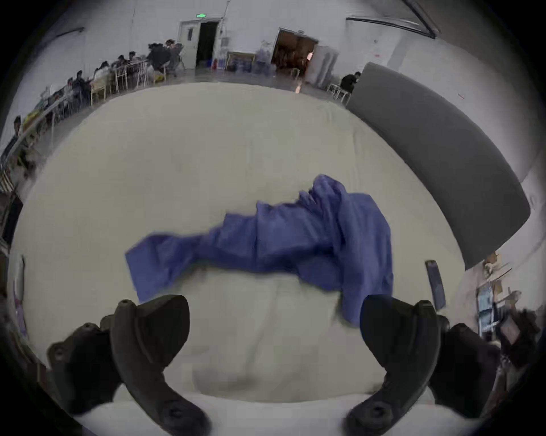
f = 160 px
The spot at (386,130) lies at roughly 795 mm from the camera.
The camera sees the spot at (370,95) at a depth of 825 mm.
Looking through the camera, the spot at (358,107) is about 968 mm away.
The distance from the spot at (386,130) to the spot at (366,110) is 253 mm.
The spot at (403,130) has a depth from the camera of 677 mm.
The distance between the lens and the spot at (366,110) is 898 mm.
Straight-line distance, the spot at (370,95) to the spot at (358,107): 152 mm.
